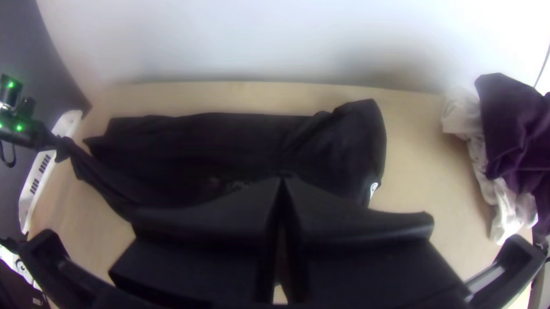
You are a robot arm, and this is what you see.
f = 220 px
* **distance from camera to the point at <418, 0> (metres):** 0.286
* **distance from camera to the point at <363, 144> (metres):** 0.281
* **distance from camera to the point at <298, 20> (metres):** 0.419
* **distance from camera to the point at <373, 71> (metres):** 0.478
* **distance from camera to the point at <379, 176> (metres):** 0.264
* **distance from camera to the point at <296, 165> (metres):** 0.291
